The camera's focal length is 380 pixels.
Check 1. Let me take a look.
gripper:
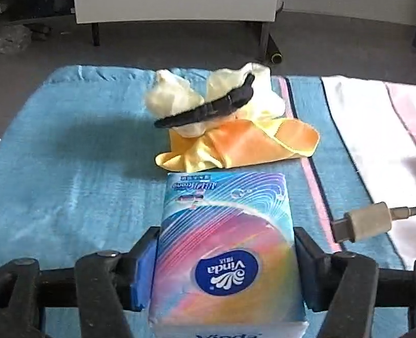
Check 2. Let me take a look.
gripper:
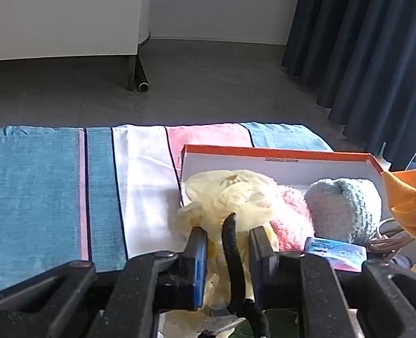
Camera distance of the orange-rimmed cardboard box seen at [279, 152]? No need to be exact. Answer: approximately 412 mm
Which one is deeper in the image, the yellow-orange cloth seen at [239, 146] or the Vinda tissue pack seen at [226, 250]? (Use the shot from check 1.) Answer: the yellow-orange cloth
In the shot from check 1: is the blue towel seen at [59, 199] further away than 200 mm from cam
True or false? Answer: true
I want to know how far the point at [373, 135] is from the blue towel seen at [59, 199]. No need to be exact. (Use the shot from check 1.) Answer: approximately 258 mm
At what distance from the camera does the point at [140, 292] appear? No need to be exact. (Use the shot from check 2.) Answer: approximately 82 mm
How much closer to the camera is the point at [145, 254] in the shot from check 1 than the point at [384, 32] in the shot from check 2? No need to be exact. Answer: 946 mm
